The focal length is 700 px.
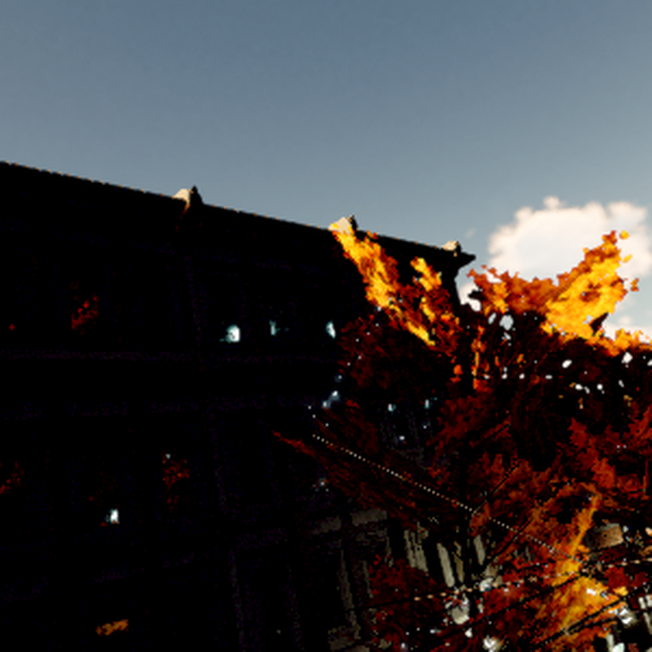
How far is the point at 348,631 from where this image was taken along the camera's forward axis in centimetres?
1622

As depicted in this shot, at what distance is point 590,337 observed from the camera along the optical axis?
13191 millimetres

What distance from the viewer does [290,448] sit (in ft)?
55.8

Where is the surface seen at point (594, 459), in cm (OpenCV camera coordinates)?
(788, 384, 1976)

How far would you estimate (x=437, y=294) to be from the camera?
12.7m

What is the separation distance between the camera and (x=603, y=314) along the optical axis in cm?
1386

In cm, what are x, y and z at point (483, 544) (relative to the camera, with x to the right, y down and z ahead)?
(459, 617, 1987)

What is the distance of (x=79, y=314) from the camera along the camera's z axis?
14790 mm

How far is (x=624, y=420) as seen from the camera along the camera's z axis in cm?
1967

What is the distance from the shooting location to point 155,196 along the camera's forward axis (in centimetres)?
1608

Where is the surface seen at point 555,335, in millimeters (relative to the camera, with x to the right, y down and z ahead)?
(4439, 166, 12948)

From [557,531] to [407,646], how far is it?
11.7 feet

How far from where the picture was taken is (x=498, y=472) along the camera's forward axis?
15112mm
